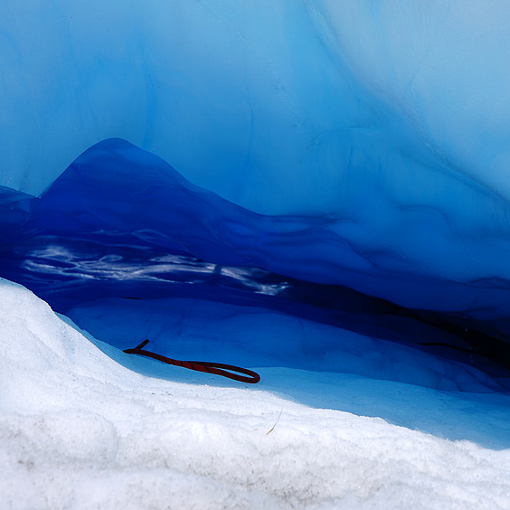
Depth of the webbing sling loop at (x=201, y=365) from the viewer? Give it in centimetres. 221.2 centimetres
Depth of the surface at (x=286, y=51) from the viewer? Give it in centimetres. 226.7 centimetres
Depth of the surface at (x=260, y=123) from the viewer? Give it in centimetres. 248.1 centimetres
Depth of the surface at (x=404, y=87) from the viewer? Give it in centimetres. 205.4 centimetres
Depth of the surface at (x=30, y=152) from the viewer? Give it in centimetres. 237.7 centimetres
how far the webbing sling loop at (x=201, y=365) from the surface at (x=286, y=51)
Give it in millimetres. 1085 millimetres
